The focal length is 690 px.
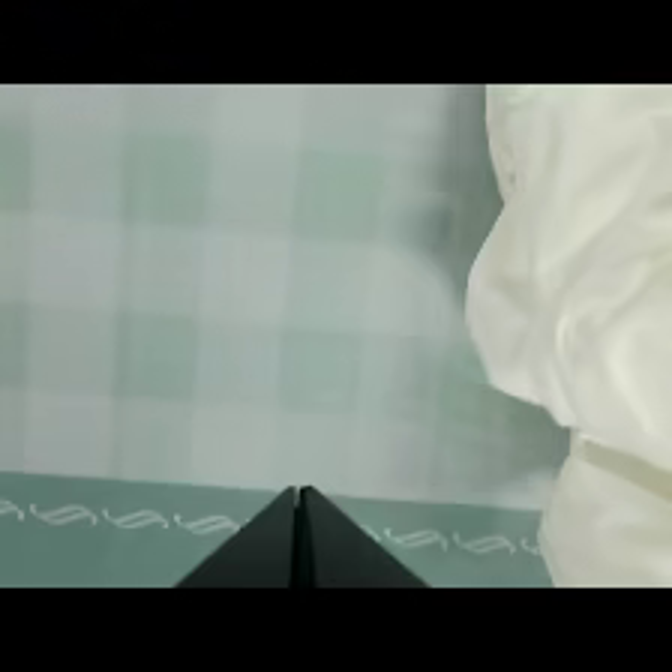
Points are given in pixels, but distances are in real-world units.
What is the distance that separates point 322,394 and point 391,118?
5.48 inches

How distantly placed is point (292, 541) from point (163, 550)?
0.707 feet

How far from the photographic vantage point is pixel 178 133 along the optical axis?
0.33 metres

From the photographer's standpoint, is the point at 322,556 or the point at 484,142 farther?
the point at 484,142

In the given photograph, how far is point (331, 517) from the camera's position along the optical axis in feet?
0.56

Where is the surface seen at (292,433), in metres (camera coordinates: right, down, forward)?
(0.000, 0.031, 0.355)

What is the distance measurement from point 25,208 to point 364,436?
201 mm

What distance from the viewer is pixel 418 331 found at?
0.35 m

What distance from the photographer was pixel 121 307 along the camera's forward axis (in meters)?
0.34

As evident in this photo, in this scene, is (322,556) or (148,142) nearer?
(322,556)

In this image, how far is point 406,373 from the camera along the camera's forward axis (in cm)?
35.4

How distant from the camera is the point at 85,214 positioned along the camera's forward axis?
0.33 metres

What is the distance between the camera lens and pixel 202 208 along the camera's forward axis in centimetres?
33.4

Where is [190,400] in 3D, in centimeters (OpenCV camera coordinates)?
(-5.1, 1.4, 34.9)

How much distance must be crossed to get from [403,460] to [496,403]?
0.187ft

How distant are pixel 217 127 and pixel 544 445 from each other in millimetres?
233

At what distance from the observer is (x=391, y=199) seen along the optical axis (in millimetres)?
338

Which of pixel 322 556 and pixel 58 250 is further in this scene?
pixel 58 250

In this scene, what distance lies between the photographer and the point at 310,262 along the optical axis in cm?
34.1

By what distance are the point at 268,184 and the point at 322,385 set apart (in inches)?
4.07

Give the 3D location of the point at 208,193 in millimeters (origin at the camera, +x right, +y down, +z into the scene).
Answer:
(-40, -87, 333)
